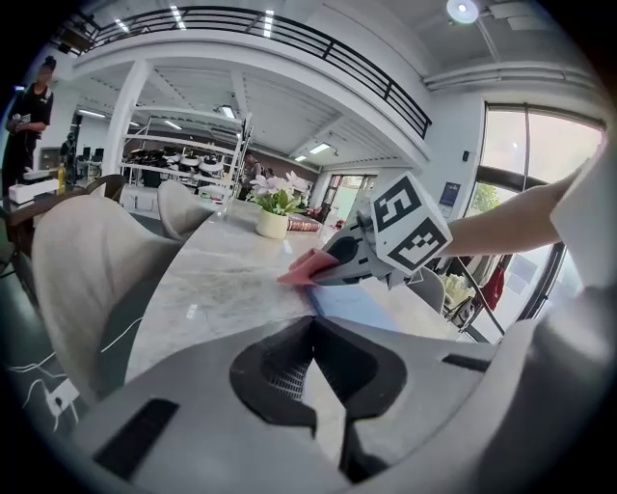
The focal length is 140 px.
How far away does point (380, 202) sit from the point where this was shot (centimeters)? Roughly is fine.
16 cm.
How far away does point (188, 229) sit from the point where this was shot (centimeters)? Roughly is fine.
68 cm.
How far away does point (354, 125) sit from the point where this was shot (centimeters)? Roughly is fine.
247 cm.
